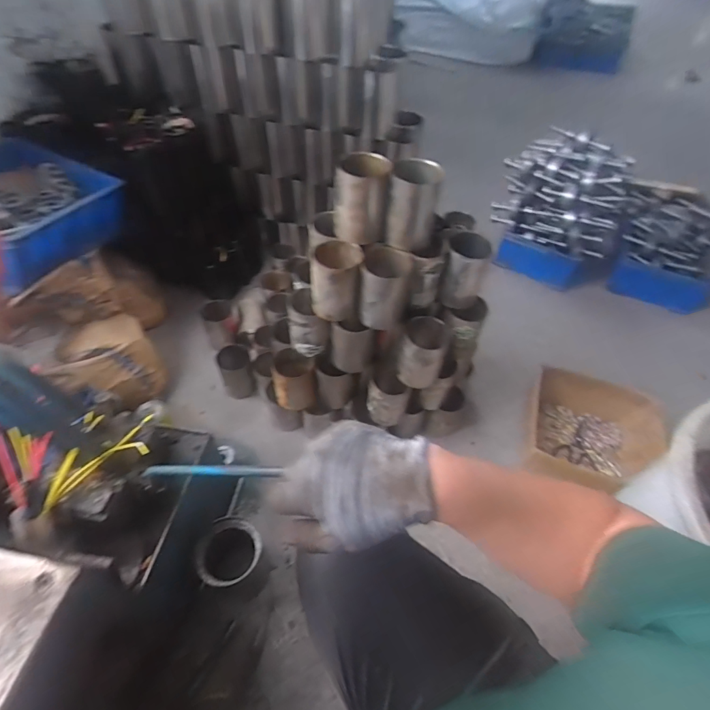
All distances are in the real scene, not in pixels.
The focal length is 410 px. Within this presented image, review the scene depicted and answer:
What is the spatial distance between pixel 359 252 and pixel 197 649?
812 mm

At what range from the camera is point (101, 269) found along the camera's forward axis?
43.63 inches

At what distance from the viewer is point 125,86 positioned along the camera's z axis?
122.4 cm

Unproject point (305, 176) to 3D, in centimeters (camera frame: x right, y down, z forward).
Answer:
(-15.6, -56.3, 132.6)

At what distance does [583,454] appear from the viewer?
108.0cm

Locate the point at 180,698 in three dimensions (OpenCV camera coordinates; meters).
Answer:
(-0.314, 0.618, 0.736)

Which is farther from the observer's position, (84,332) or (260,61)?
(260,61)

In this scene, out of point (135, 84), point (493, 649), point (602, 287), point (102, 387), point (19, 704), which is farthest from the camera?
point (602, 287)

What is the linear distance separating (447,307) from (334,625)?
0.623 m

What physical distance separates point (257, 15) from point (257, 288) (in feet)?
2.272

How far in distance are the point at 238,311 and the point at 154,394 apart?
1.145ft

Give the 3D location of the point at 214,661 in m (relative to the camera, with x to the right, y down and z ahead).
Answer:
(-0.268, 0.585, 0.778)

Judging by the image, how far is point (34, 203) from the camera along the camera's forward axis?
0.960 m

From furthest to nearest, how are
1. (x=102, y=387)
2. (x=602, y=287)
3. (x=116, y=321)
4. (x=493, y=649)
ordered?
(x=602, y=287), (x=116, y=321), (x=102, y=387), (x=493, y=649)

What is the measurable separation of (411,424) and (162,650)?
0.698 m

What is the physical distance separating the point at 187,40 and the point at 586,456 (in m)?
1.534

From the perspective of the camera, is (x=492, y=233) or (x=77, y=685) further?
(x=492, y=233)

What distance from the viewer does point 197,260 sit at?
1278 mm

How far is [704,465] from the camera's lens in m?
0.691

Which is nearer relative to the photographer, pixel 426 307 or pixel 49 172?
pixel 426 307

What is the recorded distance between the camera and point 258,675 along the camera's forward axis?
77.4 cm

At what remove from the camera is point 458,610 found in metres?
0.494

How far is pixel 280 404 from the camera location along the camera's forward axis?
39.50 inches
